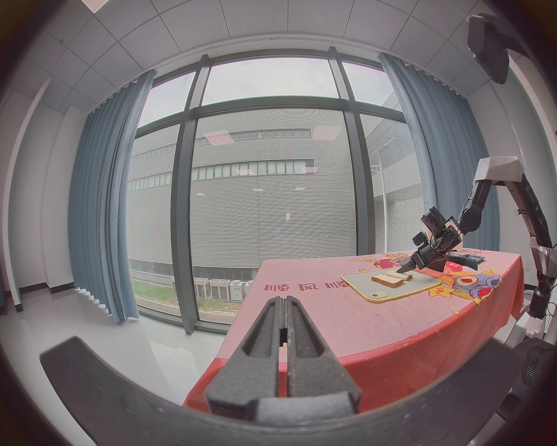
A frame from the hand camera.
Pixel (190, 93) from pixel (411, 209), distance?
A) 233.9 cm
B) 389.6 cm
A
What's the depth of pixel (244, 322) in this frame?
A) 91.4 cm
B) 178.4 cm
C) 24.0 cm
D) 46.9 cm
C
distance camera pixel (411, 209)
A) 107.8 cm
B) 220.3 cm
A
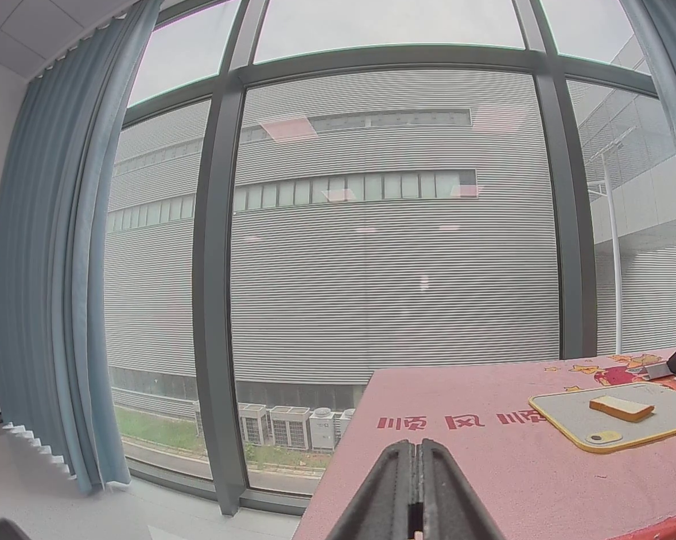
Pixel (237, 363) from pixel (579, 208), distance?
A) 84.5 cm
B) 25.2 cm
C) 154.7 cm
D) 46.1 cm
C
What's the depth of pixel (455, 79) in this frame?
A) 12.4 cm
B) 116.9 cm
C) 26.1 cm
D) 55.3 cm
B
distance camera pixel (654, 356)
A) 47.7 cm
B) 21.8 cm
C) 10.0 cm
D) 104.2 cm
A
